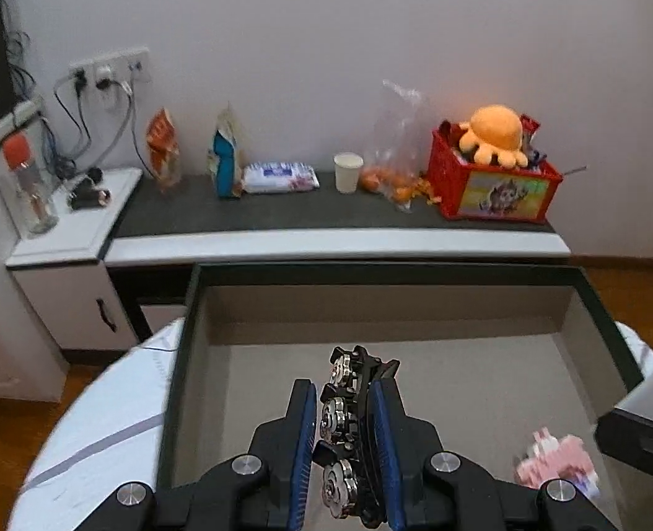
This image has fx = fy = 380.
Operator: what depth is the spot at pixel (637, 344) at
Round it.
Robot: 27 cm
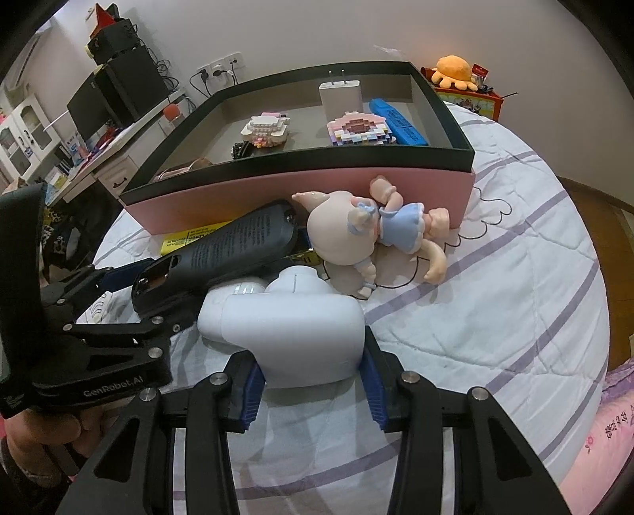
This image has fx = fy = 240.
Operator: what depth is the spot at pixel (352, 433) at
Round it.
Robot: 10 cm
